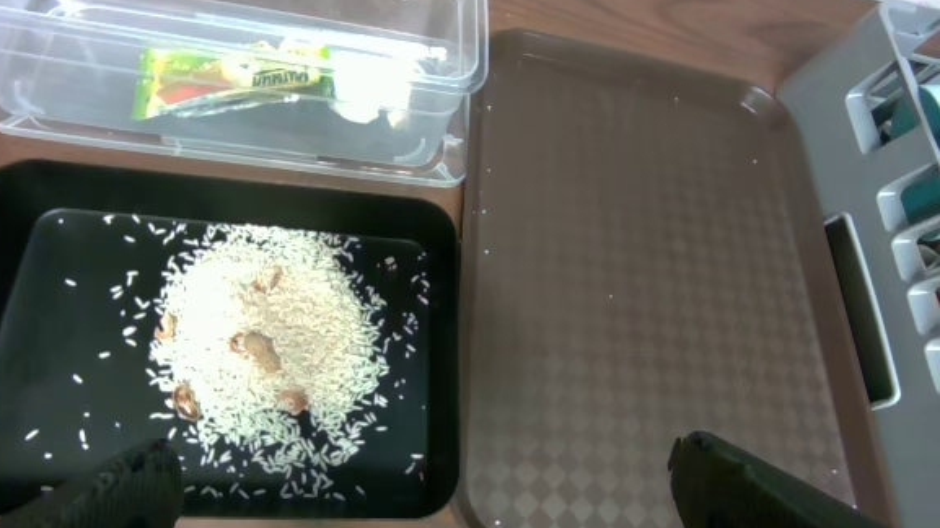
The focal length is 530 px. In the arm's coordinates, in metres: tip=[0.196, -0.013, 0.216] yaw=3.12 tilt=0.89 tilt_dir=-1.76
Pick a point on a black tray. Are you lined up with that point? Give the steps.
Black tray: at (18, 330)
Going straight down, the gripper lands at: (339, 495)
Offset right in the picture ≈ -0.187 m
Offset up in the picture ≈ 0.084 m
Picture right, in the arm's axes = (cos(yaw), sin(yaw)) = (cos(3.12), sin(3.12)) = (-1.000, 0.022)
Picture up, in the arm's axes = (-sin(yaw), cos(yaw)) = (-0.022, -1.000)
Move = offset right · picture right + offset up · picture up = -0.187 · (-1.000, 0.022) + 0.084 · (-0.022, -1.000) = (0.185, -0.088) m
New position = tip + move = (0.196, -0.013) + (0.185, -0.088) = (0.381, -0.101) m
Length of the move = √(0.185² + (-0.088)²) = 0.205 m
Lined up (within 0.02 m)? 0.205 ≥ 0.02, so no
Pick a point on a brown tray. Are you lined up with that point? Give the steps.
Brown tray: at (655, 330)
Going straight down, the gripper lands at: (339, 495)
Offset right in the picture ≈ 0.215 m
Offset up in the picture ≈ 0.112 m
Picture right, in the arm's axes = (cos(yaw), sin(yaw)) = (cos(3.12), sin(3.12)) = (-1.000, 0.022)
Picture up, in the arm's axes = (-sin(yaw), cos(yaw)) = (-0.022, -1.000)
Move = offset right · picture right + offset up · picture up = 0.215 · (-1.000, 0.022) + 0.112 · (-0.022, -1.000) = (-0.217, -0.107) m
New position = tip + move = (0.196, -0.013) + (-0.217, -0.107) = (-0.021, -0.120) m
Length of the move = √((-0.217)² + (-0.107)²) = 0.242 m
Lined up (within 0.02 m)? 0.242 ≥ 0.02, so no
